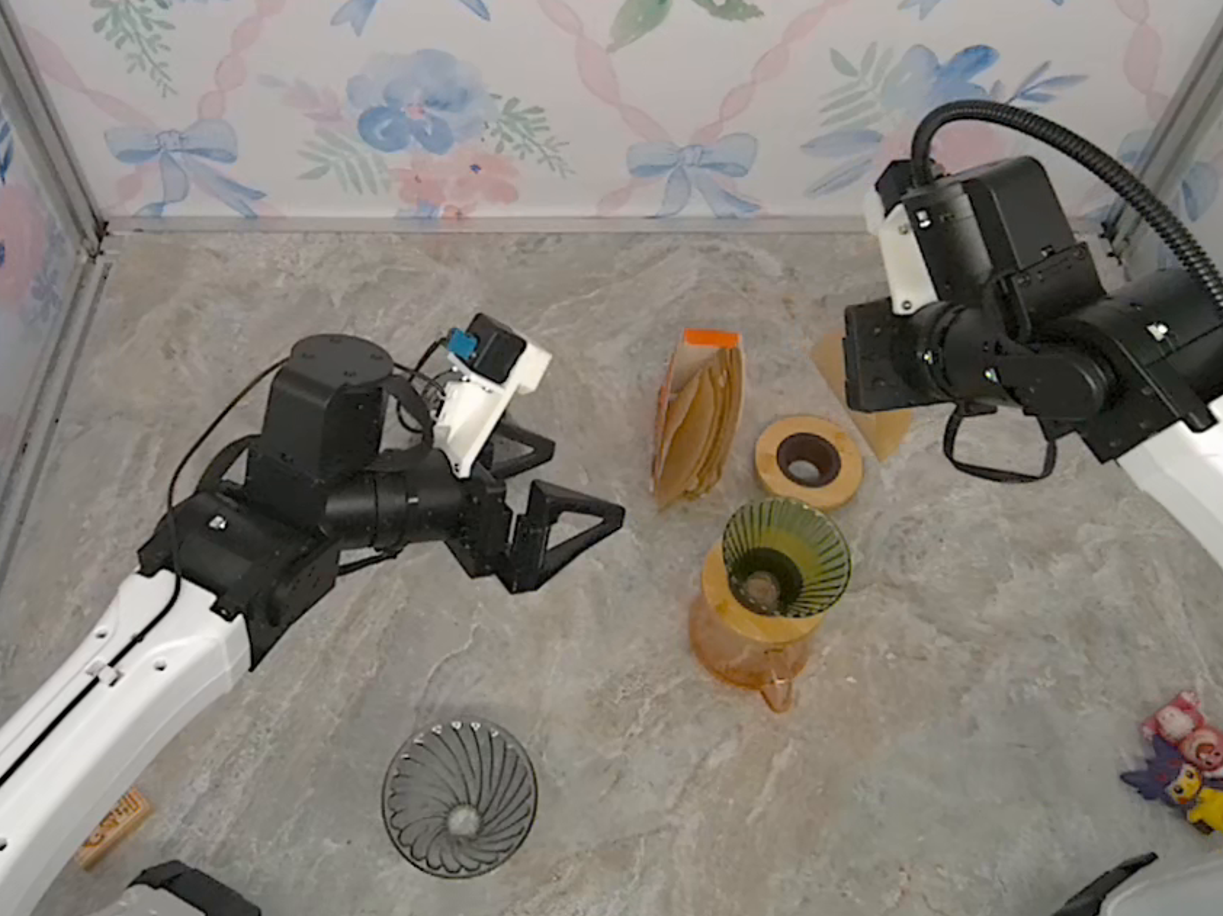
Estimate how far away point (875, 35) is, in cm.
111.1
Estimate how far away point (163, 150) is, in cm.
121.1
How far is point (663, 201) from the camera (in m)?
1.278
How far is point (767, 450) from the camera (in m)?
1.026
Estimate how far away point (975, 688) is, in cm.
90.6
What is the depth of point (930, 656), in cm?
92.2
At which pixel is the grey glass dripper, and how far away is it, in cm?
(455, 786), 81.8 cm
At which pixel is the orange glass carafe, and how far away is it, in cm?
(774, 665), 91.9 cm
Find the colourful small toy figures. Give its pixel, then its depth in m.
(1191, 764), 0.838 m
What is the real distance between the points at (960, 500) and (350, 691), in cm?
58.4
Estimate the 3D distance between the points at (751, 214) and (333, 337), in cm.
77.9
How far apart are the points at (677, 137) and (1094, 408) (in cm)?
77.5
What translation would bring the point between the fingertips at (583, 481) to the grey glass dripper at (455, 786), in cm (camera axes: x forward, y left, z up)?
9.3, 9.3, -24.3
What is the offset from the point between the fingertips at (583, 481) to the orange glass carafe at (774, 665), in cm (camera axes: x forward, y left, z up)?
19.4, -17.0, -18.2
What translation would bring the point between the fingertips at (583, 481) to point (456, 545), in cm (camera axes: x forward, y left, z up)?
-5.8, 8.0, -3.2
